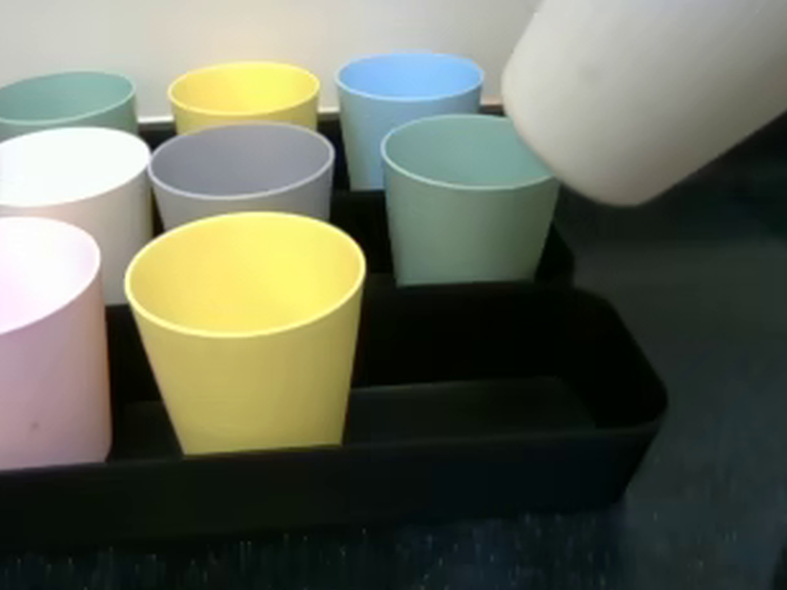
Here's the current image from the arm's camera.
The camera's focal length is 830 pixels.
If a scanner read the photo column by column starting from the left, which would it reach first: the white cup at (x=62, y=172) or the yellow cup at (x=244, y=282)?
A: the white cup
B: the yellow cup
A
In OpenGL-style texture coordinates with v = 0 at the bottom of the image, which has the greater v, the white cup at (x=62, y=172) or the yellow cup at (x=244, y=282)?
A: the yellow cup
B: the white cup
B
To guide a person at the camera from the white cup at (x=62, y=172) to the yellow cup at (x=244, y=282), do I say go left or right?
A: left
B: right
B
